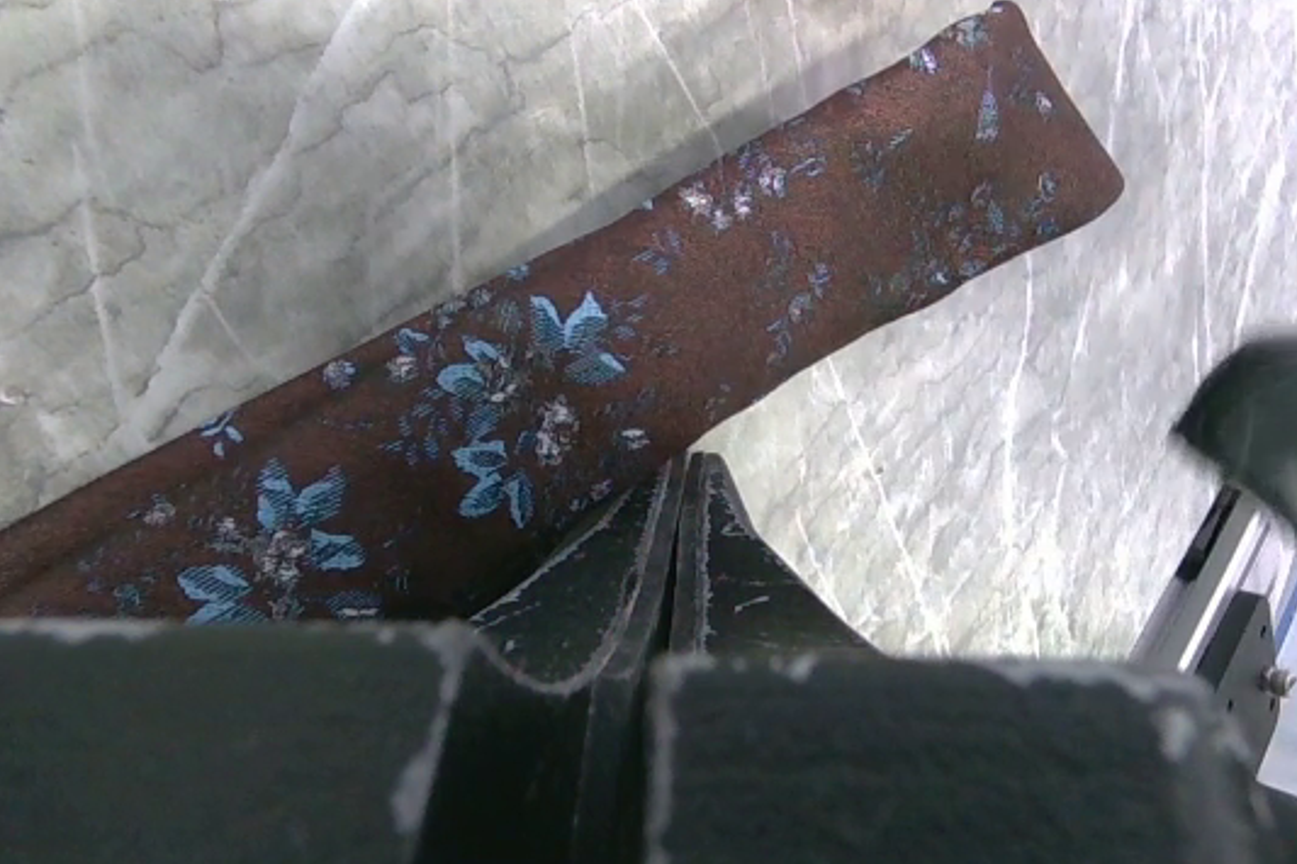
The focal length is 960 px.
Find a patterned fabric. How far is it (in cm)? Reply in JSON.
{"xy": [407, 475], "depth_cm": 10.9}
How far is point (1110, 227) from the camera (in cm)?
26.7
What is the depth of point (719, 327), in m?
0.13
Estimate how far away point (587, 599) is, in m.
0.09
